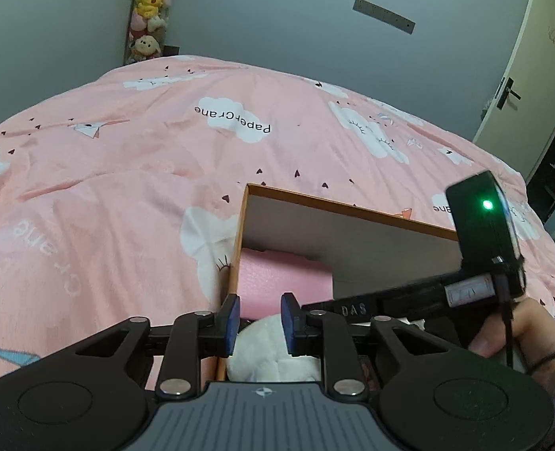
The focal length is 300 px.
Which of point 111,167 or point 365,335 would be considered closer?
point 365,335

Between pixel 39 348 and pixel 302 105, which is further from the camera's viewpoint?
pixel 302 105

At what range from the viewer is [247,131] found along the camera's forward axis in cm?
57.8

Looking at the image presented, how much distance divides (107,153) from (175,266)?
19.8 centimetres

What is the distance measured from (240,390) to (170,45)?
2.231m

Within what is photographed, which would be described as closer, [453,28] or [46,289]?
[46,289]

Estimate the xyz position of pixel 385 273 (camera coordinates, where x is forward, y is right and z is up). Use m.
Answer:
(0.335, 0.129, -0.057)

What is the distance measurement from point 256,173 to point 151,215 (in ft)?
0.734

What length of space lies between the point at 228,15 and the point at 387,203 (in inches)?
70.55

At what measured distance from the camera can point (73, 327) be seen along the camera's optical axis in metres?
0.163

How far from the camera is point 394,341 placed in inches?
3.14

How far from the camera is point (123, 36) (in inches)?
57.98

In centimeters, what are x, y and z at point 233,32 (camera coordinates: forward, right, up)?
(164.9, -27.4, 128.0)

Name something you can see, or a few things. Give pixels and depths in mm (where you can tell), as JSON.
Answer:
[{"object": "pink quilt", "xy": [143, 164], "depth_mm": 362}, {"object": "door", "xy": [527, 65]}]

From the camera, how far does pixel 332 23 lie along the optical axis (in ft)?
5.135

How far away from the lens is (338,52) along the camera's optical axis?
5.503 ft

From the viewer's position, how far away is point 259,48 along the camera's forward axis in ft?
5.615

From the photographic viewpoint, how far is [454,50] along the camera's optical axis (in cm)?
150.1
